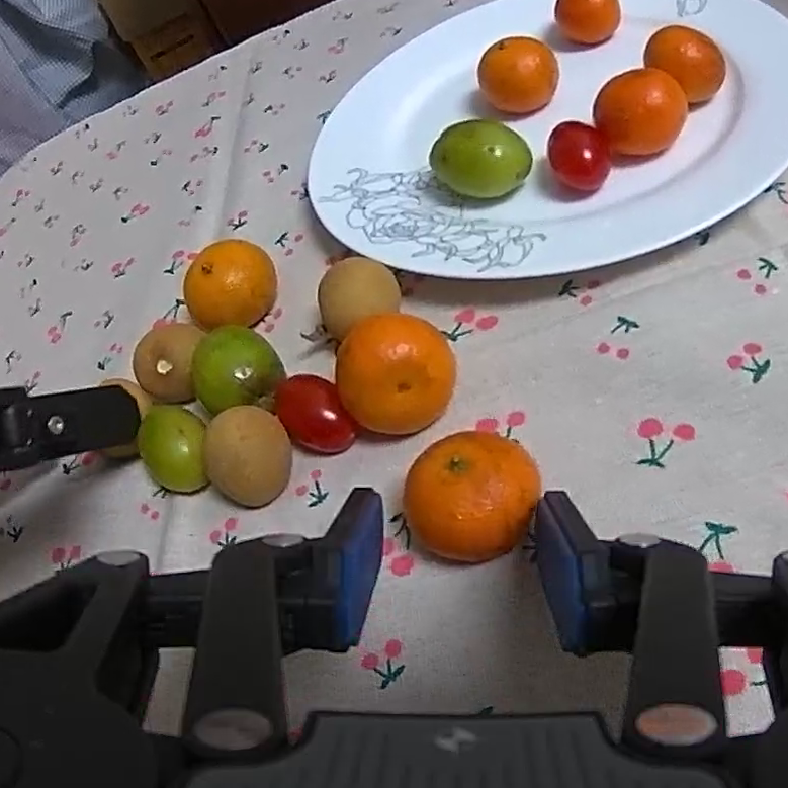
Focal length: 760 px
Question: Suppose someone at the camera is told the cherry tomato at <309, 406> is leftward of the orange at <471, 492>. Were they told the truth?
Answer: yes

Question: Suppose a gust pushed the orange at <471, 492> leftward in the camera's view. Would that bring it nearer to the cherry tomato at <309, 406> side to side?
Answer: yes

